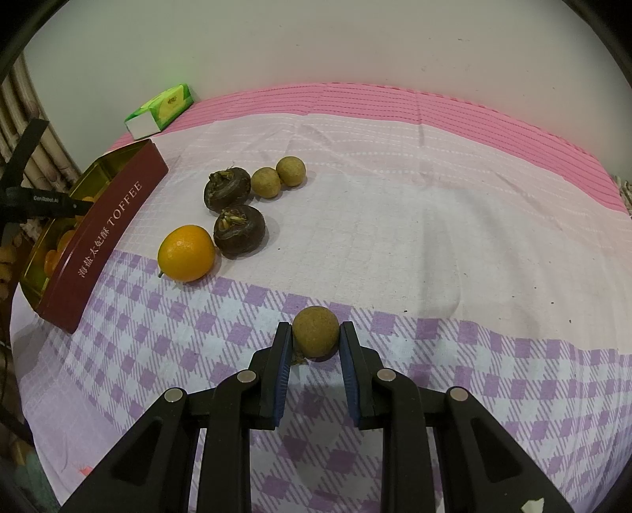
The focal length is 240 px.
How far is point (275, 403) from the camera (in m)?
0.069
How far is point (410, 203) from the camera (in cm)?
17.1
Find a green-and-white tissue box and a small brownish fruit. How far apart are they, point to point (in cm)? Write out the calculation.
Green-and-white tissue box: pixel (154, 116), depth ≈ 31.9 cm
Small brownish fruit: pixel (315, 326), depth ≈ 10.9 cm
Gap across the image ≈ 43.8 cm
Depth gap = 31.9 − 10.9 = 21.0 cm
Distance = √(gap across the image² + depth gap²) = √(43.8² + 21.0²) = 48.6 cm
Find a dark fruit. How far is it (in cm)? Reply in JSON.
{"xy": [227, 188], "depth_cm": 17.3}
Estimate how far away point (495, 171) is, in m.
0.187
